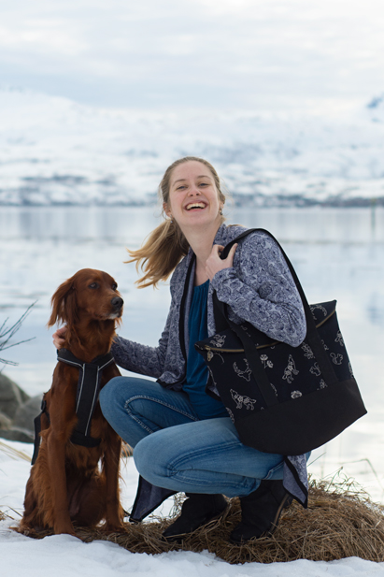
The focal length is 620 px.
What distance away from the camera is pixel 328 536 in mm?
2623

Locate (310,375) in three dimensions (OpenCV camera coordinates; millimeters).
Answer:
(464, 340, 2409)

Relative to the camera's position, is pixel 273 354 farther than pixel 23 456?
No

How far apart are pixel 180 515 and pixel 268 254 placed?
1.25 m

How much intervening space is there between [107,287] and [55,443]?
0.73 metres

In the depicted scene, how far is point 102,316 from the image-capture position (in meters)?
2.76

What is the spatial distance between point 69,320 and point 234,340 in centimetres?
80

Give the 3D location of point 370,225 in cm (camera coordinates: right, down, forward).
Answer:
(1420, -498, 4919)

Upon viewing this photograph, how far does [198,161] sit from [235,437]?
4.37ft

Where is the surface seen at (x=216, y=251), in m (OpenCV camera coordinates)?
(0.11, -0.16, 2.70)

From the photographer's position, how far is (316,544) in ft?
8.48

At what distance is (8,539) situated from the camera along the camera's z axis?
2708mm

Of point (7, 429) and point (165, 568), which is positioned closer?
point (165, 568)

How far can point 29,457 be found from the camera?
181 inches

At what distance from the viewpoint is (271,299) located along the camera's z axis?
2.46 meters

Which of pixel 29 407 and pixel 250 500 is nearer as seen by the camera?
pixel 250 500

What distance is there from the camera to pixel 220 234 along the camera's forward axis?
2910mm

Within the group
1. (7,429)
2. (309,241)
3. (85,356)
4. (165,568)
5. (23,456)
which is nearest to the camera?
(165,568)

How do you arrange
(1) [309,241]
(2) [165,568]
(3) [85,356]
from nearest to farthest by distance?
(2) [165,568] < (3) [85,356] < (1) [309,241]

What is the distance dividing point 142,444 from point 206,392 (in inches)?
15.0

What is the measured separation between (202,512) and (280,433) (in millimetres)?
670

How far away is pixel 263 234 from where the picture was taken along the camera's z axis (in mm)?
2627

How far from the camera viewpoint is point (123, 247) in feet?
81.7
